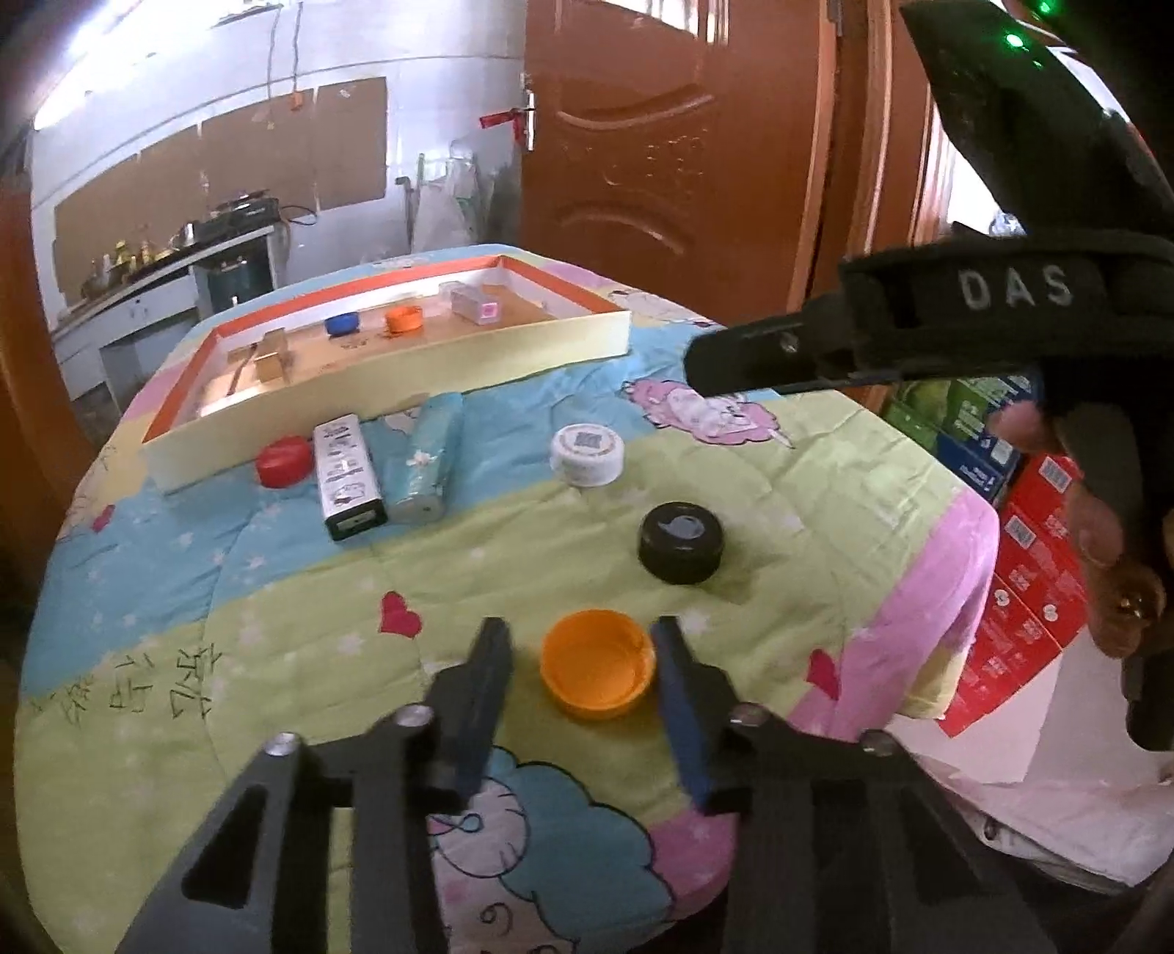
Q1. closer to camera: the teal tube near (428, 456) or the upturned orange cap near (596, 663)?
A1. It looks like the upturned orange cap is nearer.

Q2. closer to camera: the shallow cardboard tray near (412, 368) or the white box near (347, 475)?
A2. It looks like the white box is nearer.

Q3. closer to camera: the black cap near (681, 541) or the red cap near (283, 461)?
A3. It looks like the black cap is nearer.

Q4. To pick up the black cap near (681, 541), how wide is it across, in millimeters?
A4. About 29 millimeters.

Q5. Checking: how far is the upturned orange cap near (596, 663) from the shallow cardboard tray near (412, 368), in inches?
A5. About 6.9 inches, straight-line.

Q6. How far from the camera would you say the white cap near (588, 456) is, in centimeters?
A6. Looks like 17.6 centimeters.

